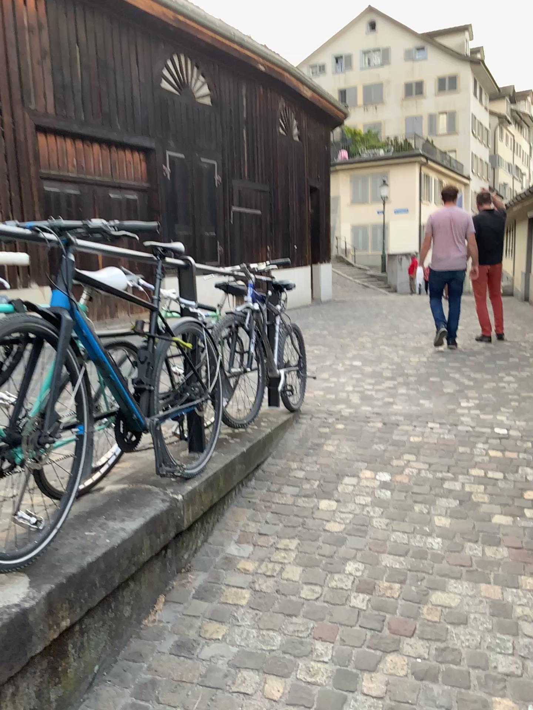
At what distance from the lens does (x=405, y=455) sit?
3.58 metres

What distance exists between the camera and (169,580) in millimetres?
2430

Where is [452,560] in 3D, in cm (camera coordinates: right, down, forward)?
(77, 87, 248)

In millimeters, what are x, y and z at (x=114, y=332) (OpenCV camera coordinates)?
(-606, -79, 2338)

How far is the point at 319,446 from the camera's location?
377 centimetres

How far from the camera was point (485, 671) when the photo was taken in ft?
6.21

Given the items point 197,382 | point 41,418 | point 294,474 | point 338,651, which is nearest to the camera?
point 41,418

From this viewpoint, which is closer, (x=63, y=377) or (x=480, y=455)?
(x=63, y=377)

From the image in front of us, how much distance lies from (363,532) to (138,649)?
113cm

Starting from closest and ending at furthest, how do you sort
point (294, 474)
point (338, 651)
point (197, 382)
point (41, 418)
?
point (41, 418), point (338, 651), point (197, 382), point (294, 474)

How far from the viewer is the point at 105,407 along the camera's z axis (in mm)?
2096

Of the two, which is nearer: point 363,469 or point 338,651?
point 338,651

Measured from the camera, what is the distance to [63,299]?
178cm

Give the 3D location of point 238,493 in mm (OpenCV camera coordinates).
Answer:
(-154, 751, 3160)

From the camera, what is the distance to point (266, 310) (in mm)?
4051

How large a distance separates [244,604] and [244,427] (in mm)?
1305

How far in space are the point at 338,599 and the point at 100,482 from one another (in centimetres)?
105

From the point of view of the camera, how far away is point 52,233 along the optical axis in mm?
1774

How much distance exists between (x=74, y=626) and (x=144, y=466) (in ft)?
3.21

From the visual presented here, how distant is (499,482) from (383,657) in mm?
1504

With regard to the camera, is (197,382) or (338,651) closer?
(338,651)

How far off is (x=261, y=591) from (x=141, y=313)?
47.1 inches

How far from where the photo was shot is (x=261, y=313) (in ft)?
13.2
